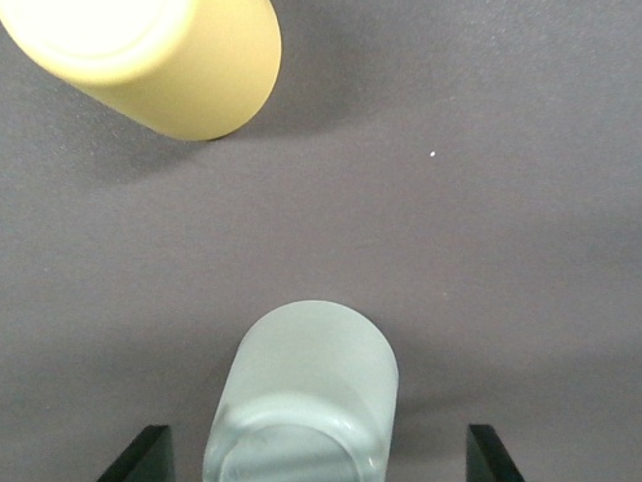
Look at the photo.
Tell me the distance from the viewpoint to the surface at (294, 92).
A. 44.5 cm
B. 91.9 cm
C. 21.6 cm
C. 21.6 cm
What's the distance from my viewpoint to the surface at (448, 113)?
A. 34.9 cm
B. 8.0 cm
C. 21.3 cm
D. 13.1 cm
C. 21.3 cm
Could you estimate how far the surface at (566, 454) is from the camera?
A. 38.8 cm
B. 13.6 cm
C. 65.7 cm
D. 22.9 cm
D. 22.9 cm
How far is the surface at (179, 446) away from the surface at (243, 233)?
A. 21.0 cm
B. 10.8 cm
B. 10.8 cm
How much distance separates the camera from the surface at (243, 233)?
A. 42.7 cm
B. 154.8 cm
C. 81.3 cm
D. 22.4 cm
D. 22.4 cm
Next, the distance between the surface at (566, 454) and the surface at (294, 92).
A. 21.0 cm
B. 10.4 cm
C. 5.2 cm
D. 42.1 cm
A. 21.0 cm
